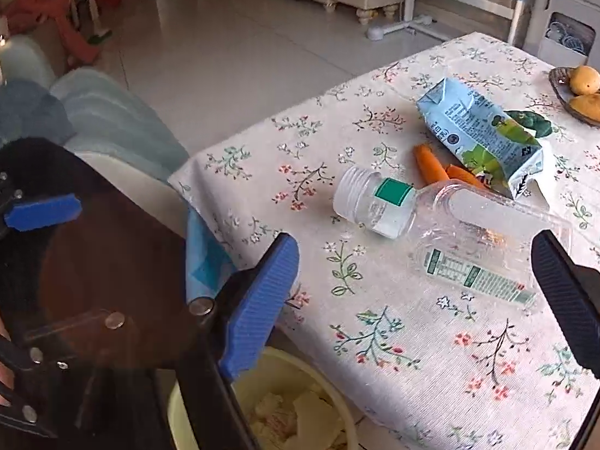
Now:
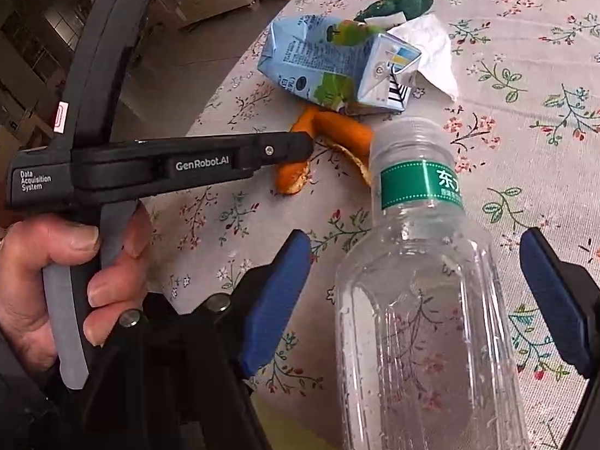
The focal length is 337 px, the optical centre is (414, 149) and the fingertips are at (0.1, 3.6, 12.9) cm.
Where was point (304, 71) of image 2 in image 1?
[459, 132]
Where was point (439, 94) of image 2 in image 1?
[541, 201]
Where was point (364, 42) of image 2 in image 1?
[525, 145]
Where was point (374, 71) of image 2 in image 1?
[526, 169]
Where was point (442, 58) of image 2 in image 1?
[549, 178]
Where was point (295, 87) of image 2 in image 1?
[446, 139]
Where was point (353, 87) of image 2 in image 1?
[501, 170]
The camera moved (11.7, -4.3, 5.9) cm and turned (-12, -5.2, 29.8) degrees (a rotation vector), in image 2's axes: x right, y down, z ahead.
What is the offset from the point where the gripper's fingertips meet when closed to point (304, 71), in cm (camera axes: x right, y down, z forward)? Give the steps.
Match in image 1: (459, 132)
Lens distortion: small
Corrected for the turn = (459, 132) rotated by (12, 5.2, -29.8) degrees = (458, 32)
Shift in x = 458 − 304 = 154 px
Pixels from centre = 458 − 414 = 44 px
Depth = (focal length × move right − pixels from centre × move ahead) ÷ shift = (337 × 11.7 − 44 × 5.9) ÷ 154 = (3942.9 − 259.6) ÷ 154 = 3683.3 ÷ 154 = 23.9 cm
Right of the camera ≈ -8.3 cm
Down from the camera ≈ -5.8 cm
Offset = (right, down, depth) − fingertips = (-8.3, -5.8, 23.9) − (0.1, 3.6, 12.9) = (-8.4, -9.4, 11.0) cm
If I closed now, would that point be between the fingertips? no
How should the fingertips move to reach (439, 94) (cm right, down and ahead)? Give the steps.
Match in image 1: (541, 201)
Lens distortion: too large to triangulate
Depth by eye ≈ 21.6 cm
Right of the camera = (x − centre x) × depth ÷ focal length = (439 − 414) × 21.6 ÷ 337 = 1.6 cm
Down from the camera = (y − centre y) × depth ÷ focal length = (94 − 149) × 21.6 ÷ 337 = -3.5 cm
Offset = (right, down, depth) − fingertips = (1.6, -3.5, 21.6) − (0.1, 3.6, 12.9) = (1.5, -7.1, 8.7) cm
If I closed now, would that point be between the fingertips? no
